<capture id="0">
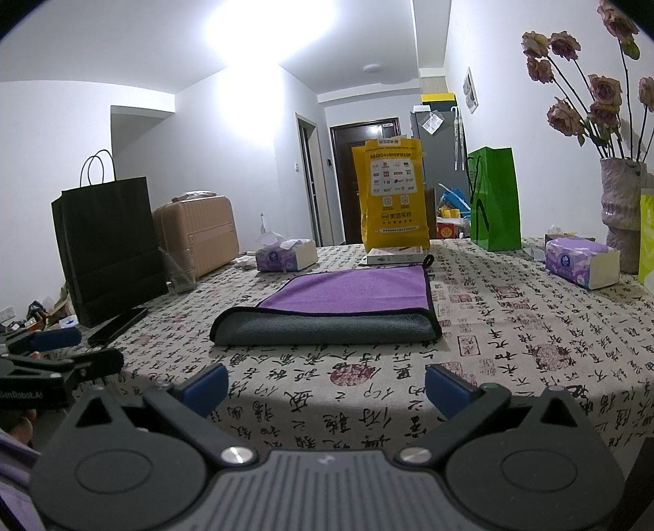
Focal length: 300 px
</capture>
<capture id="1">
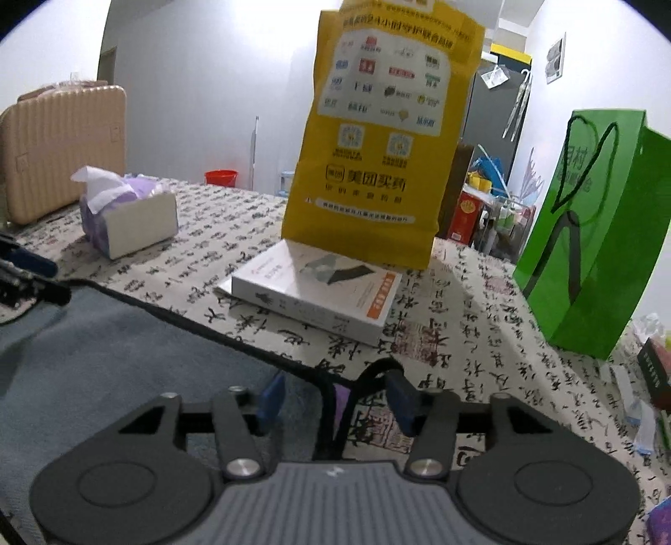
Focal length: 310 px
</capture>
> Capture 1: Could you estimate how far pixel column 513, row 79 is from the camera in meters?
It's roughly 1.854 metres from the lens.
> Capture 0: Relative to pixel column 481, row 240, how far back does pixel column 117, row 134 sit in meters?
by 2.326 metres
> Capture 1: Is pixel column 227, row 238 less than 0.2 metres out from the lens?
No.
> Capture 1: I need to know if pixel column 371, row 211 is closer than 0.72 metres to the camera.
Yes.
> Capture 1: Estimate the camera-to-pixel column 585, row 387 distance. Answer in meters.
About 0.222 metres from the camera.
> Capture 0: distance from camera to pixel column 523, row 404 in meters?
That's 0.073 metres.
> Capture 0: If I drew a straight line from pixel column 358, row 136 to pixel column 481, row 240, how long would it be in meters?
Straight line: 4.648 metres.
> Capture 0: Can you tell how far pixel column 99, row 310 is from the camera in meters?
Its depth is about 0.559 metres.
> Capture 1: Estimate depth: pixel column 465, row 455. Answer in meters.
The depth is 0.164 metres.
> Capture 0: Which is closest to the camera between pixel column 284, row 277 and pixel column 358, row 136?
It looks like pixel column 284, row 277 is nearer.
